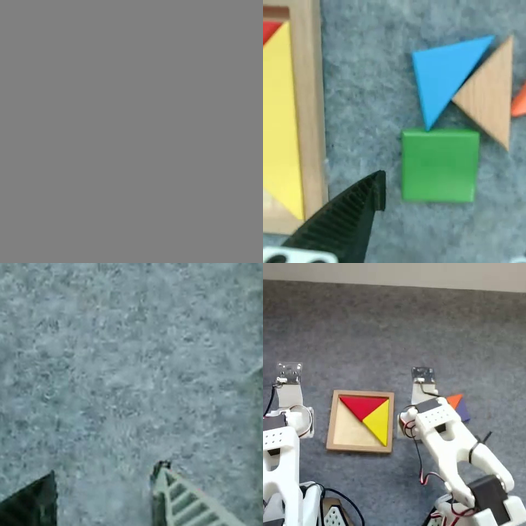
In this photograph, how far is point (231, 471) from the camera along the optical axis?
15.0cm

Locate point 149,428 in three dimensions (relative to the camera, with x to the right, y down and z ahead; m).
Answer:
(0.005, 0.010, 0.150)

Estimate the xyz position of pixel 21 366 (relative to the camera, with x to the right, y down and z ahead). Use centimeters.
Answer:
(-3.1, -0.8, 15.0)

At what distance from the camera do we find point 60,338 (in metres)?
0.150

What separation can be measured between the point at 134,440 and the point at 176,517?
0.142 feet

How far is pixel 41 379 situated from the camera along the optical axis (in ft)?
0.493

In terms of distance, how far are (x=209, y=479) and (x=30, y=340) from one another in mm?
64

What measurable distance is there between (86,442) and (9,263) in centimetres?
5.5

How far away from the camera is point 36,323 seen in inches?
5.91

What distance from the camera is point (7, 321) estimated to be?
15.0 cm

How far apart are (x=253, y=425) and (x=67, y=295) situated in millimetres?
63

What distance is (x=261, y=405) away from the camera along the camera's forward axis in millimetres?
150

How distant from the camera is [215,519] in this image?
0.357 ft

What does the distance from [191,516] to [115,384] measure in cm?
5.1

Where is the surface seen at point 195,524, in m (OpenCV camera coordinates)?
(0.013, 0.026, 0.107)

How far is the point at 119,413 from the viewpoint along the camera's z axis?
150mm

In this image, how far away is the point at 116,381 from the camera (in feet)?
0.492
